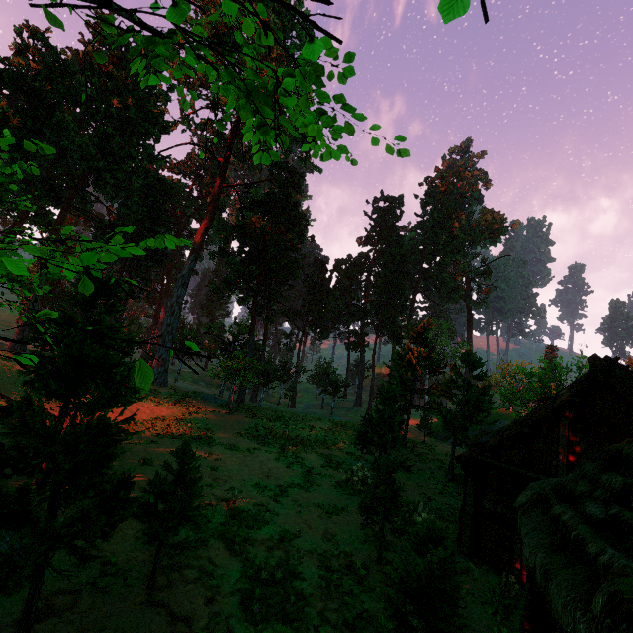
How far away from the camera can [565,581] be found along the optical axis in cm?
469

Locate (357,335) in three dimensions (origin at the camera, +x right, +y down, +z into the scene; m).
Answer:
(6.40, 3.01, 49.34)

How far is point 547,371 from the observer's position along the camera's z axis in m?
23.2

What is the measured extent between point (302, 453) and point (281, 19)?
152 feet

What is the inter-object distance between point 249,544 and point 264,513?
94.0 inches

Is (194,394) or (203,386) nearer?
(194,394)

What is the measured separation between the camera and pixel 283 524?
1286 centimetres

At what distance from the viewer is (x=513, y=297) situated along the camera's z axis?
78.7 meters

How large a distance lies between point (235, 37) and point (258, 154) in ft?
7.63

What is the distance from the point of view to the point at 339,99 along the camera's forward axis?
4.19m

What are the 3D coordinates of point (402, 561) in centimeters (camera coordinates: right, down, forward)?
(181, 519, 671)

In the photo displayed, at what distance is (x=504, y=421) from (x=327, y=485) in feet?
89.8

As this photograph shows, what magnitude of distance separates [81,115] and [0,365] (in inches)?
1137

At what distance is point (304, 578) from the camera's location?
9828 mm

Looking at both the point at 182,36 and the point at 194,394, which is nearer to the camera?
the point at 182,36

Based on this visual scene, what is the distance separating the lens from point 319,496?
643 inches

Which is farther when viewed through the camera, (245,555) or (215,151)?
(215,151)

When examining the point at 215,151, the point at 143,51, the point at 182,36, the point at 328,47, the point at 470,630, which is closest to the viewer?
the point at 328,47

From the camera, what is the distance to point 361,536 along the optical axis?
12.9 m

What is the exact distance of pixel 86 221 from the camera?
5209 cm

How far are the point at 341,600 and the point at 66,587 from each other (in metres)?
7.22

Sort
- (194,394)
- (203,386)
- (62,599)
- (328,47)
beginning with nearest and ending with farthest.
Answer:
(328,47), (62,599), (194,394), (203,386)

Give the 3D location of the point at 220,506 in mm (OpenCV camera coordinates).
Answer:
(-4049, 7994, 13289)
